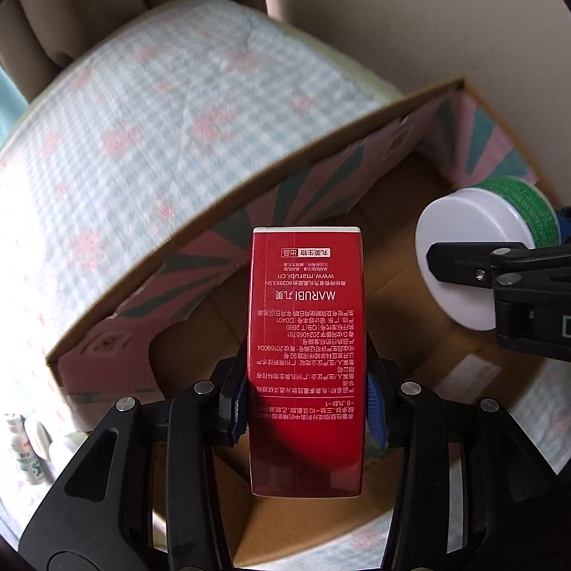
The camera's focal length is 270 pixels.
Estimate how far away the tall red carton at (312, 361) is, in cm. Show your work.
Physical size ≈ 3.9 cm
Endpoints: (247, 362), (365, 361)
Size in pixels = sqrt((365 - 247)^2 + (362 - 361)^2) = 118 px
Distance = focal length * physical size / size in pixels = 270 * 3.9 / 118 = 8.9 cm
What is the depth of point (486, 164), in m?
0.16
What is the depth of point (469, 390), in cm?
12.9
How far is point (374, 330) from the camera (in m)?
0.20
